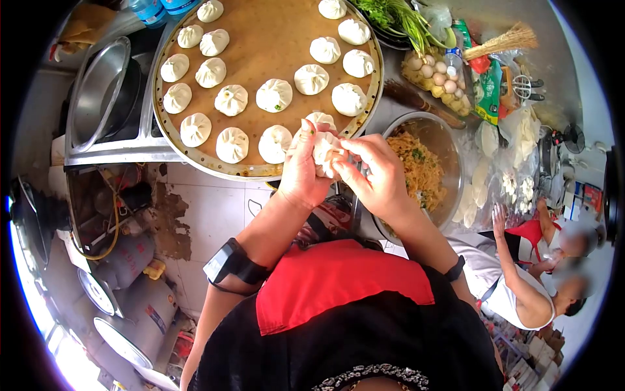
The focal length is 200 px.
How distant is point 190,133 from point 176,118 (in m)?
0.077

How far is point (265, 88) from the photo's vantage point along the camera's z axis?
324 mm

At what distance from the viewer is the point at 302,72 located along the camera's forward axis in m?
0.334

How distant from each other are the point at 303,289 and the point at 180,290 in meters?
1.956

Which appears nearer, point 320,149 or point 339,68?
point 320,149

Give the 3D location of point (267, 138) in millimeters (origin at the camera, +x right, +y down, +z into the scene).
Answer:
(-89, -108, 352)

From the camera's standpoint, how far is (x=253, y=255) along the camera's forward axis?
272mm

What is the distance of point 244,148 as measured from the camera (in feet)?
1.136

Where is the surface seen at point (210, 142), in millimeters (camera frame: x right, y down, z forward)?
(-212, -111, 356)

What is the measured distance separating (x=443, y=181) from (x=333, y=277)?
58.2 cm

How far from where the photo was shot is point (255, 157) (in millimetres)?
383

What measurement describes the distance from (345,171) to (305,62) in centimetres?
28.7

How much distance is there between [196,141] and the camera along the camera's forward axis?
324mm

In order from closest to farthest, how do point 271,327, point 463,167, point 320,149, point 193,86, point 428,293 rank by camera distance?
point 271,327, point 428,293, point 320,149, point 193,86, point 463,167

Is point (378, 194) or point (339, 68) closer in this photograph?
point (378, 194)

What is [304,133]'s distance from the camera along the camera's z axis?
0.806 ft

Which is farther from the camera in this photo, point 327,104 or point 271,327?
point 327,104

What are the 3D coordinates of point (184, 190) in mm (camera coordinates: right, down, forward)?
(-945, -50, 1222)

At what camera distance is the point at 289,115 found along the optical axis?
377 mm

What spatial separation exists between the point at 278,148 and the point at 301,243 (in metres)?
0.182

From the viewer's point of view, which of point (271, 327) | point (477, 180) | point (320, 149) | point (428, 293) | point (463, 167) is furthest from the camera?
point (477, 180)

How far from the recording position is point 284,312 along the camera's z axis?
0.561 ft

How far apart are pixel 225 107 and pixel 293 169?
0.200 meters
